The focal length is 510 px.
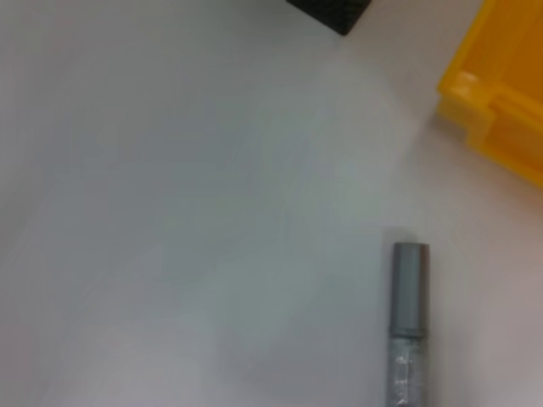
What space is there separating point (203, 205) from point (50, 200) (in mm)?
66

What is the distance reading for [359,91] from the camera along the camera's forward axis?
0.203 m

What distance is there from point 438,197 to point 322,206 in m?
0.043

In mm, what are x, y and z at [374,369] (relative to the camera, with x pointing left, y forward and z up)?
(-36, 189, -60)

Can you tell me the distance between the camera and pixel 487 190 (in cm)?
19.1

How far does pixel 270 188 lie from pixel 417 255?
6.1cm

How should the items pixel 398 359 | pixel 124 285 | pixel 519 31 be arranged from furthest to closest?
pixel 124 285 → pixel 398 359 → pixel 519 31

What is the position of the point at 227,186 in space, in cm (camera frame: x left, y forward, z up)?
(2.0, 20.6, 0.7)

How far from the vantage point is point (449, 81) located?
0.447 ft

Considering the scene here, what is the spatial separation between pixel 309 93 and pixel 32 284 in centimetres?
13.7

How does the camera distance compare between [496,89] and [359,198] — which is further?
[359,198]

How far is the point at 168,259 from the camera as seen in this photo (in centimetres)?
20.6

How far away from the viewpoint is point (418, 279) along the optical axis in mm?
181

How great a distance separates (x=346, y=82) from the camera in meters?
0.204

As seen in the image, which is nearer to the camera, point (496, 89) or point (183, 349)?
point (496, 89)

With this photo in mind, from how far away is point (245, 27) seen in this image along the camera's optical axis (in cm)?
21.3

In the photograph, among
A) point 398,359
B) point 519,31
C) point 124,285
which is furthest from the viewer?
point 124,285

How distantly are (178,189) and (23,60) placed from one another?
93mm

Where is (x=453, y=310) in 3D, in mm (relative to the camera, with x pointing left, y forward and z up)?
(-64, 188, -39)

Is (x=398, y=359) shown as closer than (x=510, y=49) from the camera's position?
No

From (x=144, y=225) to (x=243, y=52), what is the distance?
0.082 meters

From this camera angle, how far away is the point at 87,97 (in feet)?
0.725

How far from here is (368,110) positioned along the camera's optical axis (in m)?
0.202
